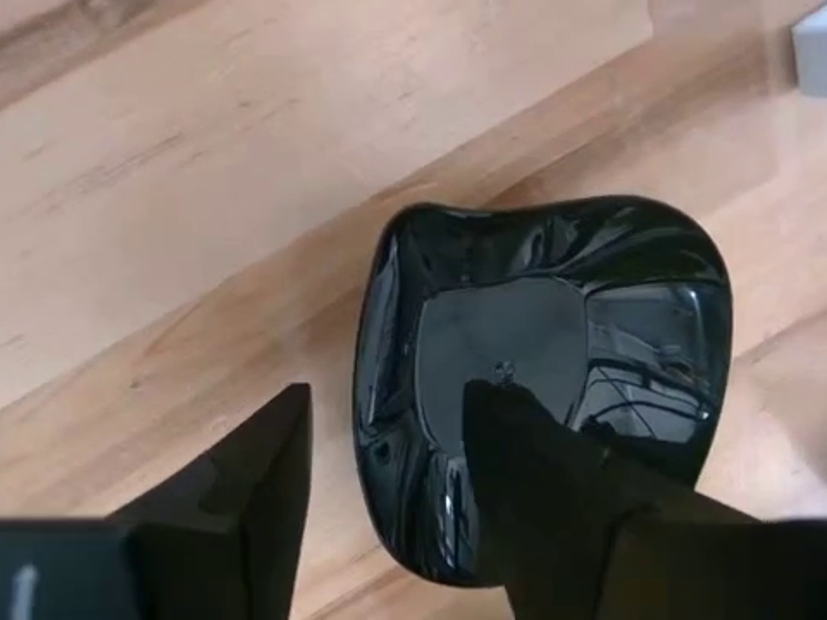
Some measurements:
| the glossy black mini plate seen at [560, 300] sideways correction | 2.9 cm right |
